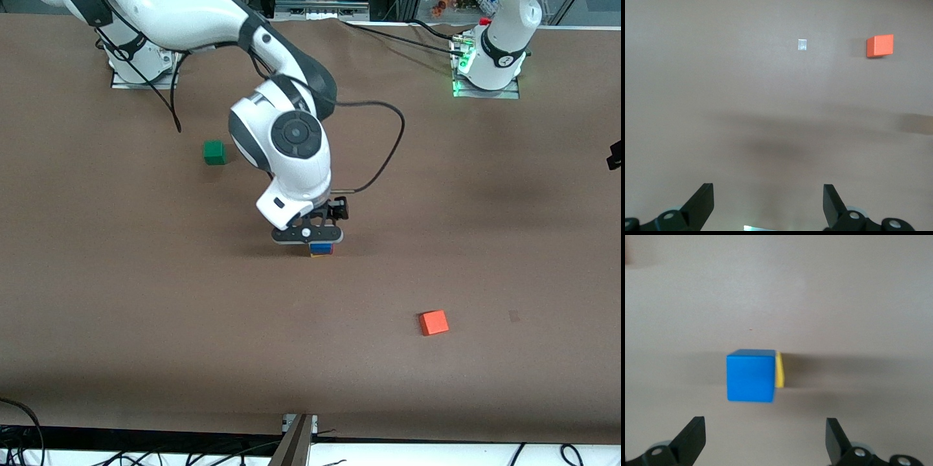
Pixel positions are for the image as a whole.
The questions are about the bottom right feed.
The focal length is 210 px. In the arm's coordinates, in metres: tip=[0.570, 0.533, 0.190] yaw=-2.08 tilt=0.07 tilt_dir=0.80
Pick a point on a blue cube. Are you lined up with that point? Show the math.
Blue cube: at (750, 376)
Spot straight below the gripper: (780, 377)
Gap right in the image ≈ -0.021 m
Gap up in the image ≈ 0.028 m
Image right, in the arm's axes = (cos(yaw), sin(yaw)) = (cos(-2.08), sin(-2.08)) = (-0.487, -0.873)
Image up, in the arm's axes = (-sin(yaw), cos(yaw)) = (0.873, -0.487)
Move = gap right × image right + gap up × image up = -0.021 × (-0.487, -0.873) + 0.028 × (0.873, -0.487) = (0.035, 0.005) m
Goal = tip + move = (0.570, 0.533) + (0.035, 0.005) = (0.605, 0.538) m
Distance to move = √(0.035² + 0.005²) = 0.035 m
Lined up (within 0.02 m)? 0.035 ≥ 0.02, so no
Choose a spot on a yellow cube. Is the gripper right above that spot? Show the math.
Yellow cube: at (779, 370)
Spot straight below the gripper: (780, 377)
Gap right in the image ≈ -0.001 m
Gap up in the image ≈ 0.010 m
Image right, in the arm's axes = (cos(yaw), sin(yaw)) = (cos(-2.08), sin(-2.08)) = (-0.487, -0.873)
Image up, in the arm's axes = (-sin(yaw), cos(yaw)) = (0.873, -0.487)
Move = gap right × image right + gap up × image up = -0.001 × (-0.487, -0.873) + 0.010 × (0.873, -0.487) = (0.009, -0.004) m
Goal = tip + move = (0.570, 0.533) + (0.009, -0.004) = (0.579, 0.529) m
Distance to move = √(0.009² + (-0.004)²) = 0.010 m
Lined up (within 0.02 m)? 0.010 < 0.02, so yes
